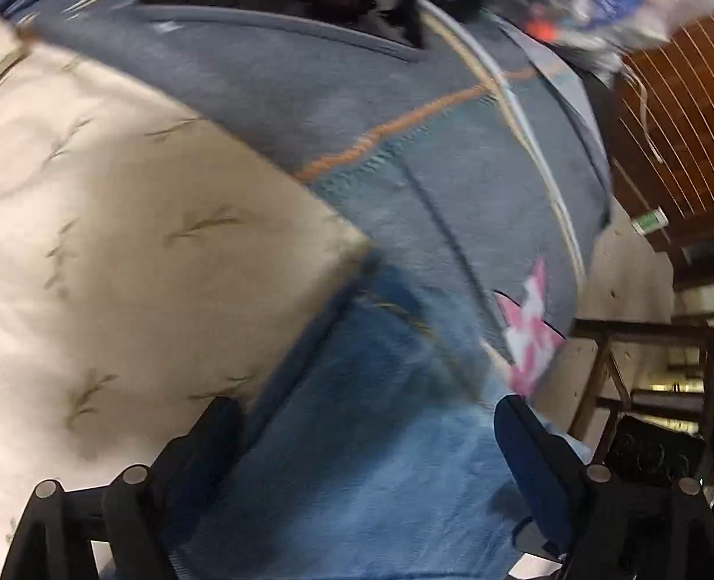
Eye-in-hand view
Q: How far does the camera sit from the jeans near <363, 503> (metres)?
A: 0.127 metres
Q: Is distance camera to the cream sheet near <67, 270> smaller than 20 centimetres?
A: yes
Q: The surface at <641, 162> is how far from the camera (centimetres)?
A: 83.0 centimetres
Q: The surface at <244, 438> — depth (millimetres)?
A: 113 millimetres
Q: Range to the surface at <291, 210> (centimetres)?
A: 13.4 centimetres
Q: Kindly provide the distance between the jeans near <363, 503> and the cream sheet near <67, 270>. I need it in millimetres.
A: 146 millimetres
